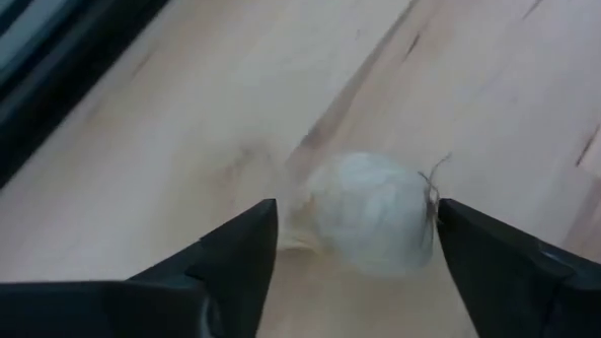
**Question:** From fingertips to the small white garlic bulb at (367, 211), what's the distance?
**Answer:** 0.013 m

